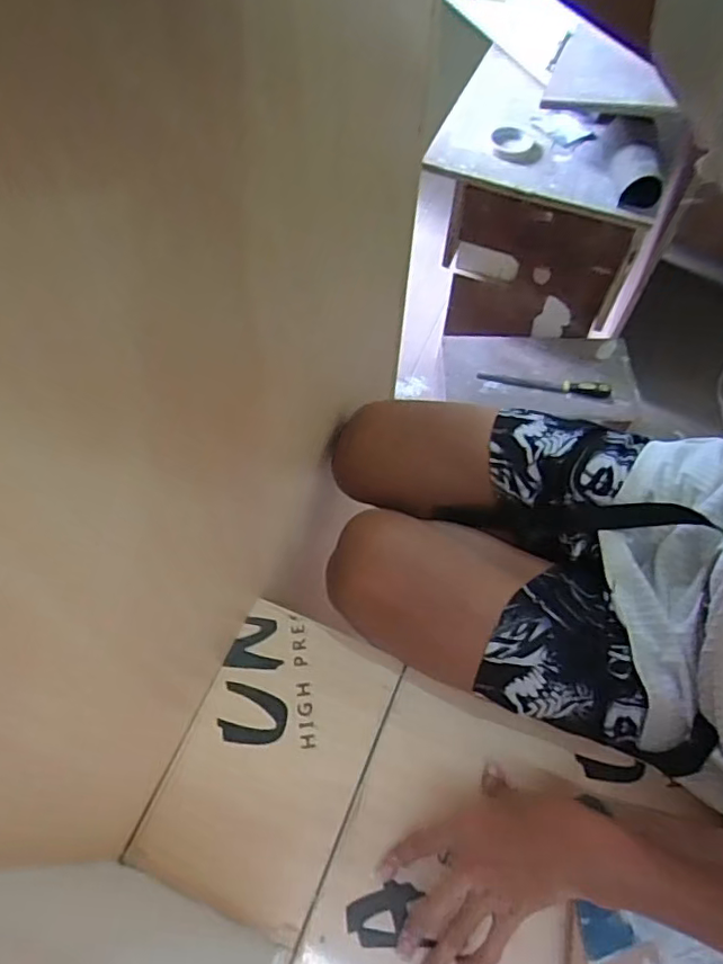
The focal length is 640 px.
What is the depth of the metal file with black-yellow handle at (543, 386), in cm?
139.7
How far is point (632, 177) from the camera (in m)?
1.082
